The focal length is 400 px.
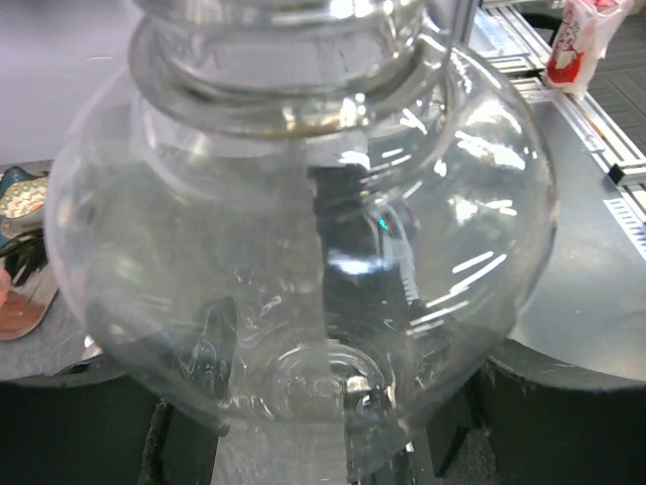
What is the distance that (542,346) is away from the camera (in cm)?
50.8

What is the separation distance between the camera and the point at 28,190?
684 mm

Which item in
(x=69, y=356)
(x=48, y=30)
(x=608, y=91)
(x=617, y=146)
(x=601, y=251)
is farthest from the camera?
(x=608, y=91)

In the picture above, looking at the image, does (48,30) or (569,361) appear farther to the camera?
(48,30)

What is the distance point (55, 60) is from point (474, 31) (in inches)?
36.20

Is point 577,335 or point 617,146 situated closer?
point 577,335

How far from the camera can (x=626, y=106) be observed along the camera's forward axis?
1.989 m

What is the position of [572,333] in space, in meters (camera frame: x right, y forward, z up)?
(0.322, 0.517, -0.118)

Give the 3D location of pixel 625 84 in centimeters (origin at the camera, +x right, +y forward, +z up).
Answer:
(159.3, 210.3, 85.7)

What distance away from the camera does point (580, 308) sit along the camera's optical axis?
0.538 m

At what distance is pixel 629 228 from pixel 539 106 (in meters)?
0.325

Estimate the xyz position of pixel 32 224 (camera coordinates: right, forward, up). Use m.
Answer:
(-0.494, 0.653, 0.032)

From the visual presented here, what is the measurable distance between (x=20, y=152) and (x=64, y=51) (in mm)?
278

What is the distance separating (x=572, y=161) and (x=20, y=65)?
39.05 inches

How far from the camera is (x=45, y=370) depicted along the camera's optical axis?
52.8cm

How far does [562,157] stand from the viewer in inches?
28.10

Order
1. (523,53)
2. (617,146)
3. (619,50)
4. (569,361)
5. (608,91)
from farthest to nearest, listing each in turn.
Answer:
(619,50), (608,91), (523,53), (617,146), (569,361)

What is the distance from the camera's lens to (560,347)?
50.7cm

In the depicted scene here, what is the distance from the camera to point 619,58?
2.262 meters

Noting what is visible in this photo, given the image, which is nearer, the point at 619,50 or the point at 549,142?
the point at 549,142

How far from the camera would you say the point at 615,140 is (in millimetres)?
735

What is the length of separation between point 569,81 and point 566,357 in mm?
600

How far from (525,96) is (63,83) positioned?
909 millimetres
